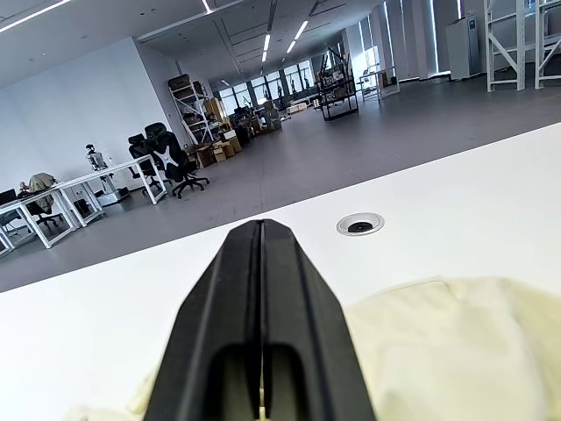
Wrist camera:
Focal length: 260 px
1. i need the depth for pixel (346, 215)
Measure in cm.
~41.8 cm
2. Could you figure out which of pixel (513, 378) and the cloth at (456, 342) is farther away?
the cloth at (456, 342)
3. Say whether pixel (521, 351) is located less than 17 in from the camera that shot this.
yes
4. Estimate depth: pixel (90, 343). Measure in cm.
~33.4 cm
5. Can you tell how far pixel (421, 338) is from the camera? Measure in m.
~0.207 m
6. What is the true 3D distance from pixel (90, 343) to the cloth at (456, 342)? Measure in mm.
~400 mm
